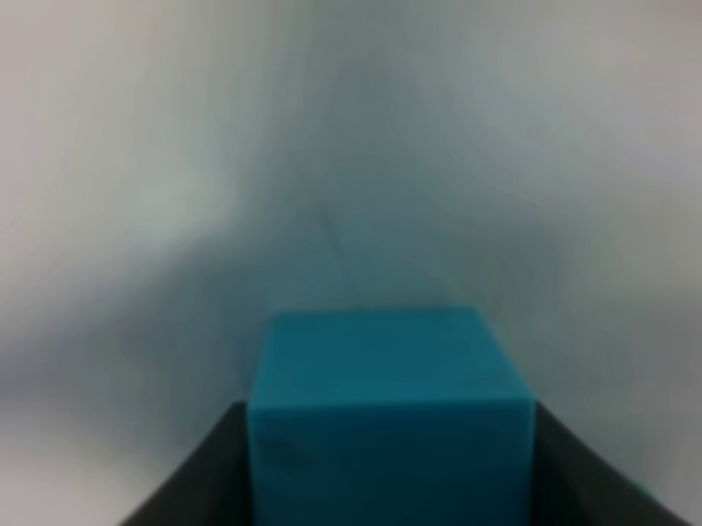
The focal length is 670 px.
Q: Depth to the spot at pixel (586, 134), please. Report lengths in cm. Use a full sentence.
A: Along the camera's viewing axis, the spot at pixel (586, 134) is 12.3 cm out.
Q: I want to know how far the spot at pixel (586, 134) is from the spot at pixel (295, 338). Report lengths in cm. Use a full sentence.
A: A string stretched from the spot at pixel (586, 134) to the spot at pixel (295, 338) would measure 6.4 cm.
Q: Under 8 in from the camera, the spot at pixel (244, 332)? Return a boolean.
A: true
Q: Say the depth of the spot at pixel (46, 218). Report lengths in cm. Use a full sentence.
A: Looking through the camera, the spot at pixel (46, 218) is about 11.7 cm away.
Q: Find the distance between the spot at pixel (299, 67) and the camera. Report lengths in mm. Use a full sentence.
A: The camera is separated from the spot at pixel (299, 67) by 115 mm.
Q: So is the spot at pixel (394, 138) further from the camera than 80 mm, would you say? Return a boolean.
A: true
